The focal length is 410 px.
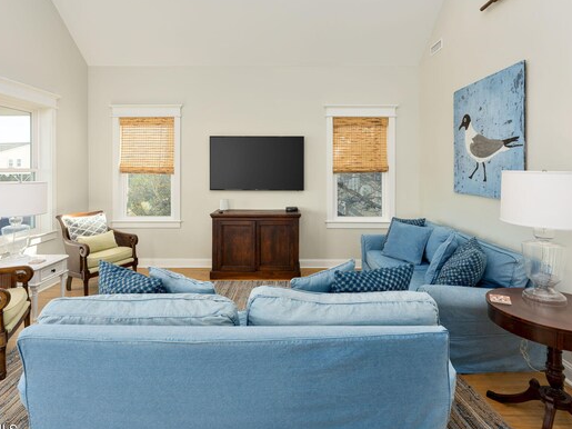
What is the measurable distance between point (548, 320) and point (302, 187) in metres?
4.06

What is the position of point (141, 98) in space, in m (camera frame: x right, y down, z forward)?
(-2.09, -1.68, 5.85)

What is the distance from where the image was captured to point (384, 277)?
212 centimetres

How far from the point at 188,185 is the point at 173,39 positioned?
198 cm

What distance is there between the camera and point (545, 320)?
210 centimetres

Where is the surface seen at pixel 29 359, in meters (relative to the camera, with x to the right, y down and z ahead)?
(-0.98, 0.55, 1.53)

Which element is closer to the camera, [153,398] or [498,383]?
[153,398]

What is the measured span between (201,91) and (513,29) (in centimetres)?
393

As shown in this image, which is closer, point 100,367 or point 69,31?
point 100,367

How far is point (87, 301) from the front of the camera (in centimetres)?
173

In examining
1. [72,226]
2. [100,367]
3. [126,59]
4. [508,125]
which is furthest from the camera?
[126,59]

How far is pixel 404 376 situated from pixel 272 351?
0.52m

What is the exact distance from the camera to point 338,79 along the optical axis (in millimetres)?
5891

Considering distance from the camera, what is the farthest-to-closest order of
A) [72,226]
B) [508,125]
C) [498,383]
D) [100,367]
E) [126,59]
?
1. [126,59]
2. [72,226]
3. [508,125]
4. [498,383]
5. [100,367]

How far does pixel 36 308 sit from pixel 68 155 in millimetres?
2630

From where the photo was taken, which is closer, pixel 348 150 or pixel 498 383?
pixel 498 383

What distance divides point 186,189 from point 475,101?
3884mm

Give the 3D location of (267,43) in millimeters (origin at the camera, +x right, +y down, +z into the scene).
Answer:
(-261, -2323, 5573)

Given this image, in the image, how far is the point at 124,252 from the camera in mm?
4848

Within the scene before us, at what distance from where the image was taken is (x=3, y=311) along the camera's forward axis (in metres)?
2.72

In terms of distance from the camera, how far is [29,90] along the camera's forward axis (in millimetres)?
4472

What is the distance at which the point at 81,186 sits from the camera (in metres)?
5.73

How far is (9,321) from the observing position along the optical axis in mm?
2776
